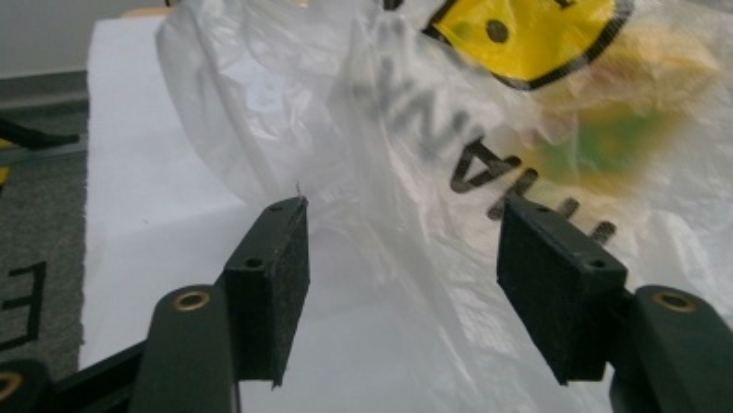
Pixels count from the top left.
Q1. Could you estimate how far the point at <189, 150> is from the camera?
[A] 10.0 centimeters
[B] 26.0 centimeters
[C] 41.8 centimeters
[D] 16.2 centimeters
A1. B

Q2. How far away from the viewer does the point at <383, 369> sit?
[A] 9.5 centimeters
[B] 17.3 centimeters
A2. B

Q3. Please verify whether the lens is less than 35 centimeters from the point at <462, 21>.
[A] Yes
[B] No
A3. A

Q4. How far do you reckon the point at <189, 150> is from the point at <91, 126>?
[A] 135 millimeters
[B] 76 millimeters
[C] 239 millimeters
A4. B

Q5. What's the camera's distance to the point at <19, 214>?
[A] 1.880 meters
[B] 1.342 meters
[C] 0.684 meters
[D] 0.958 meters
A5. D

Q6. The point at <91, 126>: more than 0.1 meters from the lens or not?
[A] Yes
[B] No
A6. A

